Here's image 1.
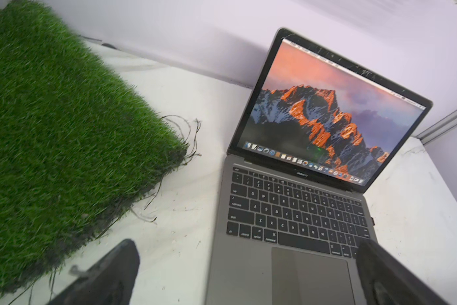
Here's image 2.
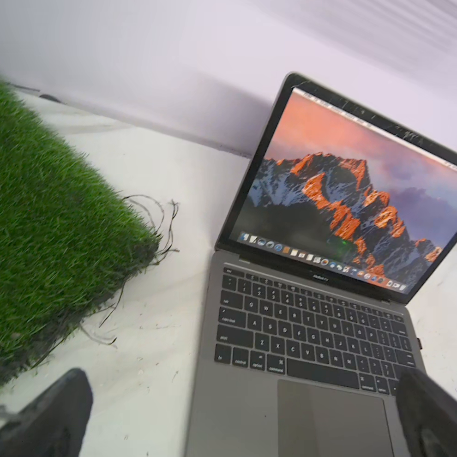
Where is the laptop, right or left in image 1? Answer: right
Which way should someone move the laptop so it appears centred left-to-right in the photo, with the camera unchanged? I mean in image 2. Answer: left
